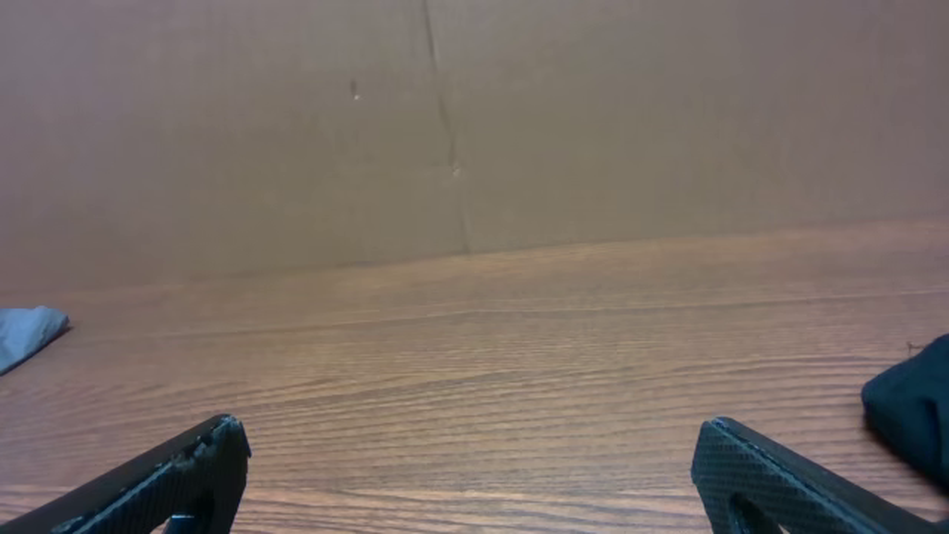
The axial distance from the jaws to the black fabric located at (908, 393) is 0.158 m.
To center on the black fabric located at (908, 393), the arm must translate right.
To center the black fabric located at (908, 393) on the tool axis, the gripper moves 0.261 m right and 0.117 m down.
